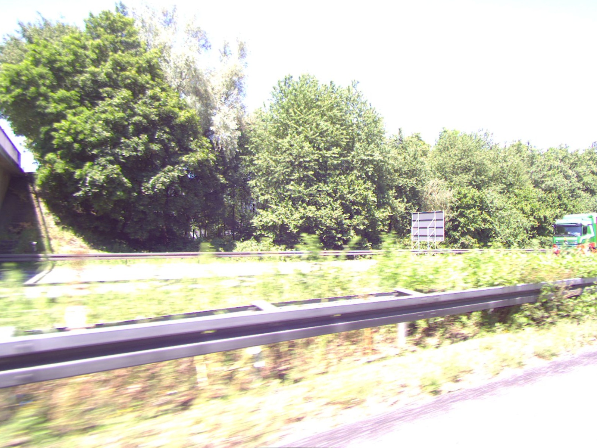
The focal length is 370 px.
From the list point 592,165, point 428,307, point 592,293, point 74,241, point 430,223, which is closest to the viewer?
point 428,307

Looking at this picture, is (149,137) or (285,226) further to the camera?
(285,226)

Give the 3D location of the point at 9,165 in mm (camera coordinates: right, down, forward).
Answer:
(-19555, -3808, 24776)

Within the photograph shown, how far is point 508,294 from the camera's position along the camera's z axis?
5.49 meters

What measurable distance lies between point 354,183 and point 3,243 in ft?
87.7

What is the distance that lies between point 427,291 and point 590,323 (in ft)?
9.81

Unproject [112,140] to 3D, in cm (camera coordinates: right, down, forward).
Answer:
(-1242, -535, 2456)

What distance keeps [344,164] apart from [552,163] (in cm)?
4041

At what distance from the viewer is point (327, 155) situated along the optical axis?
3692 cm

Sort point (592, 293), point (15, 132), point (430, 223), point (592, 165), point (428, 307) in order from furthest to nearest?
point (592, 165) > point (430, 223) > point (15, 132) > point (592, 293) > point (428, 307)

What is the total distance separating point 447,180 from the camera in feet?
153

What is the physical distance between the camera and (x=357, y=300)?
183 inches

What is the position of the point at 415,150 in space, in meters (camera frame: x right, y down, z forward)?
(13.30, -8.05, 41.88)

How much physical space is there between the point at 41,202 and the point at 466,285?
98.4ft

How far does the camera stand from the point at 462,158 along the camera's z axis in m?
46.6

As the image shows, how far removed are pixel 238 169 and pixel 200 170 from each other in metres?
5.66

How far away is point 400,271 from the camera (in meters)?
4.94

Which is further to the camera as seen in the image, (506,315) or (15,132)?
(15,132)

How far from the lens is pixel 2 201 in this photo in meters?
25.7

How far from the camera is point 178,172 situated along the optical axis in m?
26.3

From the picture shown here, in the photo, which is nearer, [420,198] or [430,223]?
[430,223]

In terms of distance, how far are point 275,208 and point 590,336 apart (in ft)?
96.7

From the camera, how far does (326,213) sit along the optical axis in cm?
3211
